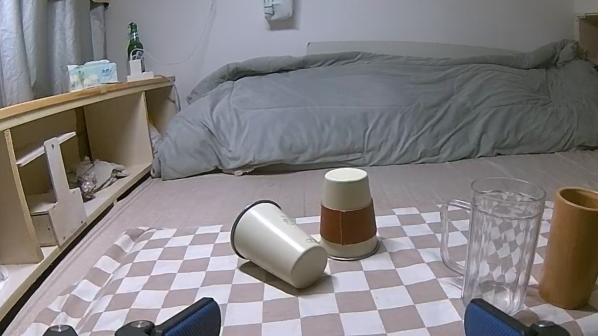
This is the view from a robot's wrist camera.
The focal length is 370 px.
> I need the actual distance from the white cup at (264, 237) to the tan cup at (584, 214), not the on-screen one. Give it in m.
0.348 m
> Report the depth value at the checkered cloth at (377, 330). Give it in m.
0.347 m
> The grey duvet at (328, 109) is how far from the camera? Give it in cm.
115.2 cm
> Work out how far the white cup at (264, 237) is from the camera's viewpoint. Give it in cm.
42.5 cm
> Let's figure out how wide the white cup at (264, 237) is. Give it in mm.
64 mm
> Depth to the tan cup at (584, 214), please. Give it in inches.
12.0 in
